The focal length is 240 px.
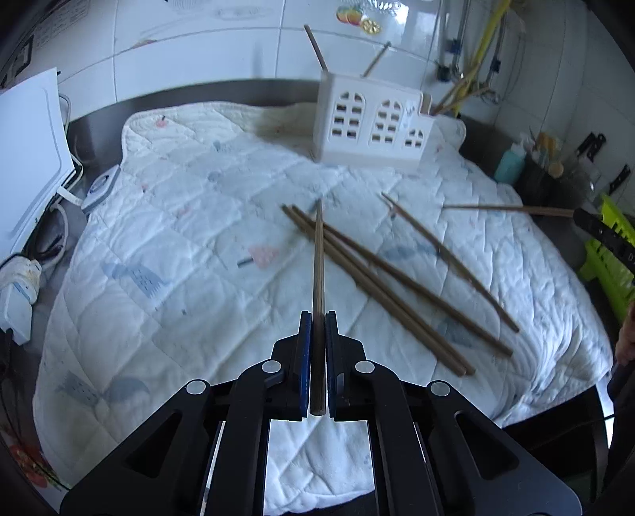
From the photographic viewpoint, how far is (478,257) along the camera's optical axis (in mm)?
254

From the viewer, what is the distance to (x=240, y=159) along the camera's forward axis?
1.095 feet

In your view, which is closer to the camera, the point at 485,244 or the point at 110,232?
the point at 110,232

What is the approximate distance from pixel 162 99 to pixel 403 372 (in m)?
0.53

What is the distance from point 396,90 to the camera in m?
0.28

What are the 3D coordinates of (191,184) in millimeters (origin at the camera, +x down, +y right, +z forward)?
(-93, -167, 276)

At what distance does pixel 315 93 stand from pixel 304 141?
0.347 feet

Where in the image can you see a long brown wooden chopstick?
(318,254)

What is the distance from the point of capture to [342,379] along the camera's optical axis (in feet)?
0.24

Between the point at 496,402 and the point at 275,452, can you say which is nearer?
the point at 275,452

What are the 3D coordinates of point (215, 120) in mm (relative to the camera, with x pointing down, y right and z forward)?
(-244, -188, 361)

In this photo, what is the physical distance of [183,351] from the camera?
0.14 metres

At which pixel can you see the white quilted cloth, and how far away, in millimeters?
[191,254], 198 millimeters

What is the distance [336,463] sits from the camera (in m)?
0.11

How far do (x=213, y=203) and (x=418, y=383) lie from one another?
263 millimetres

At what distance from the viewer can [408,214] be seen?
284mm

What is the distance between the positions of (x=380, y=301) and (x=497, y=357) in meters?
0.13

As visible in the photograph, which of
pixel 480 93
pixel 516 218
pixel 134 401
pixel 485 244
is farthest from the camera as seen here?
pixel 480 93

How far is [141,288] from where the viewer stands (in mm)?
165
